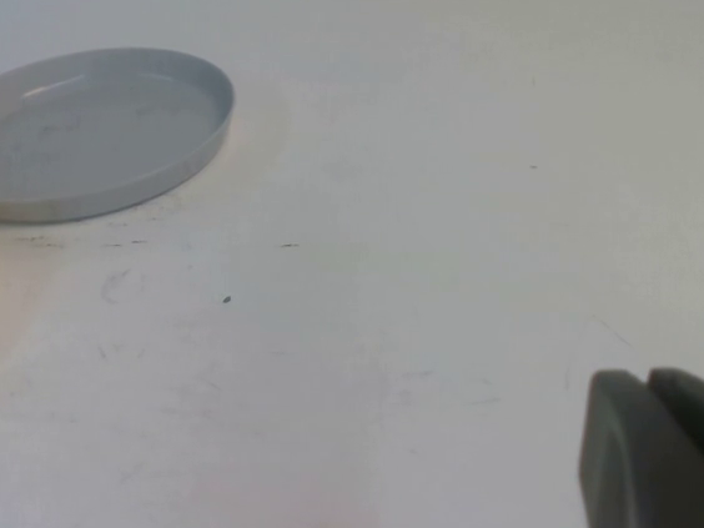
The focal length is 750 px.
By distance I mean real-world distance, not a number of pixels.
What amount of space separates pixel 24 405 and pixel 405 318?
15.4 centimetres

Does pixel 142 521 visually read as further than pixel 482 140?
No

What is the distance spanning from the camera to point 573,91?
0.461 metres

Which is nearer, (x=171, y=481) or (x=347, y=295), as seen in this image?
(x=171, y=481)

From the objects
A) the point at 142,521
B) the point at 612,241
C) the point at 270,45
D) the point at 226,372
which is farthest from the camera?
the point at 270,45

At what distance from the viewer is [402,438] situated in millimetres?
272

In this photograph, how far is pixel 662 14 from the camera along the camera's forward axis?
0.542 metres

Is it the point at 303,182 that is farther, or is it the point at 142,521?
the point at 303,182

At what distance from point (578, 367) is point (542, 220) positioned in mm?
94

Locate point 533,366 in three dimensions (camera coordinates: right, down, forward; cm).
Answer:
(7.2, 4.1, 29.7)

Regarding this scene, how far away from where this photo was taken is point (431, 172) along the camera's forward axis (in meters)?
0.400

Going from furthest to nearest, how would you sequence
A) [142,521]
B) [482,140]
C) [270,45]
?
1. [270,45]
2. [482,140]
3. [142,521]

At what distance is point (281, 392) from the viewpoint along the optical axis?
28.9cm

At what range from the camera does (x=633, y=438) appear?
0.303ft

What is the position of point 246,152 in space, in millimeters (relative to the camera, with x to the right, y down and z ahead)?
(-59, -62, 419)

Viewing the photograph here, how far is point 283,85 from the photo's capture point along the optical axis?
0.478 metres

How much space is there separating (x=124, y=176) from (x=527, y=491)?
0.861 ft

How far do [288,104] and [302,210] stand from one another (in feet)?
0.357

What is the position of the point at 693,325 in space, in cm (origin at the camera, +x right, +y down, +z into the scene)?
(14.0, 2.5, 31.2)

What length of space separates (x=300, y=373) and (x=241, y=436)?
36 mm

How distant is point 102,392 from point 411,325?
12.6cm

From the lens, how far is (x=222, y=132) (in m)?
0.416

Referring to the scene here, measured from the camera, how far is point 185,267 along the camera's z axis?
1.135ft
